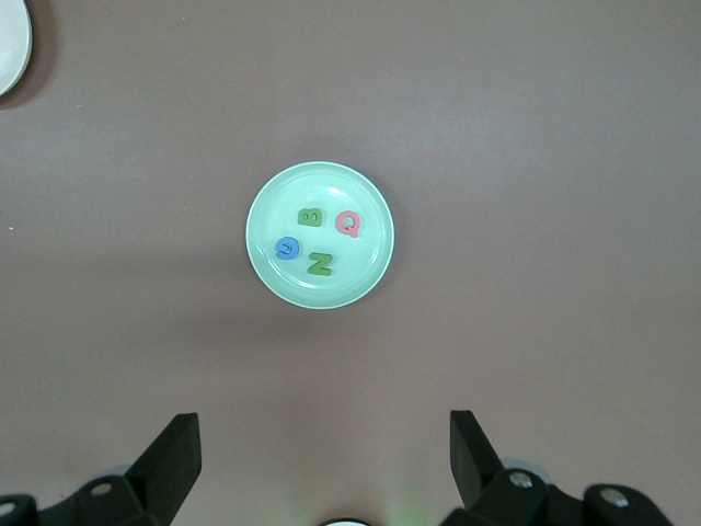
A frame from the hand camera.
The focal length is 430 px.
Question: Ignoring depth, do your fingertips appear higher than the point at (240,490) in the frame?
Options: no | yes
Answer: yes

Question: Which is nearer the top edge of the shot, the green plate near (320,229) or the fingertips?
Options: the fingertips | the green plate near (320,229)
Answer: the green plate near (320,229)

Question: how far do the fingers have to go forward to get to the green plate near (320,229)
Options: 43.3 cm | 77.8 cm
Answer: 43.3 cm

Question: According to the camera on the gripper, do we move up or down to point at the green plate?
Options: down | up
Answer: up

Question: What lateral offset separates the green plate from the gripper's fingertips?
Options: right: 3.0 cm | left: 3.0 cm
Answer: left: 3.0 cm

